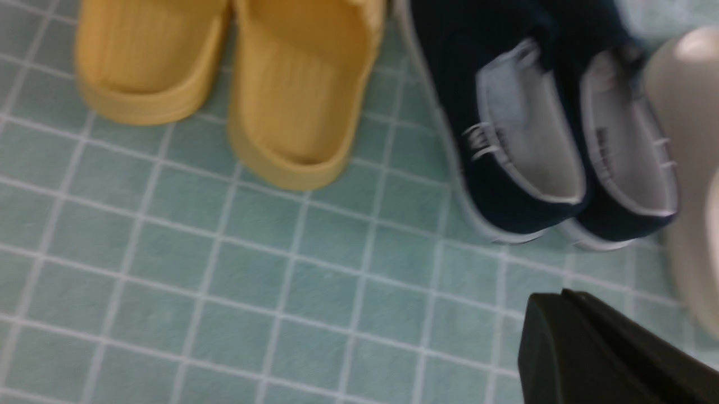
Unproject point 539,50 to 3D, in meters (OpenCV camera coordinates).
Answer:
(0.115, -0.102, 0.330)

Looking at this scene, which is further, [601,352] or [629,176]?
[629,176]

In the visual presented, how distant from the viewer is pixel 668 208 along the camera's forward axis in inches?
12.39

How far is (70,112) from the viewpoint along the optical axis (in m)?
0.328

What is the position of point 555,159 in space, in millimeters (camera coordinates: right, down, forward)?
(122, -31, 321)

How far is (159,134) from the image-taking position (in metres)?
0.336

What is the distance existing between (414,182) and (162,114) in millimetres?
172

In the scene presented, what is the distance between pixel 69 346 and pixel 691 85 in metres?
0.461

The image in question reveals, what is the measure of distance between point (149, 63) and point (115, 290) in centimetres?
14.7

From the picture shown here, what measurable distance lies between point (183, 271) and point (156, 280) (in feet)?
0.055

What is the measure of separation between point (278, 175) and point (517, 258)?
0.176 meters

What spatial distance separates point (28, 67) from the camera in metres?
0.330

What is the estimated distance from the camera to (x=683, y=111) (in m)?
0.377

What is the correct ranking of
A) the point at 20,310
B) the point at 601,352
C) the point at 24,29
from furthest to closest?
the point at 24,29 → the point at 20,310 → the point at 601,352

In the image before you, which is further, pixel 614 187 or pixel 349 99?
pixel 349 99

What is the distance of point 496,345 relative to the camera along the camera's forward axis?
1.113 ft

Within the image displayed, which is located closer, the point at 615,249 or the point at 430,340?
the point at 430,340

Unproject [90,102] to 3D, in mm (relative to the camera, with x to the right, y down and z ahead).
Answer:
(-166, -65, 312)

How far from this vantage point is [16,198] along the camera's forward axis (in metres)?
0.311

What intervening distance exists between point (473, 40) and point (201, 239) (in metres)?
0.216

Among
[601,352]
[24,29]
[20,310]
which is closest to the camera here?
[601,352]

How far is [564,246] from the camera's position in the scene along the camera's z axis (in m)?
0.367

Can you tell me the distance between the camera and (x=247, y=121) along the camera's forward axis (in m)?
0.323
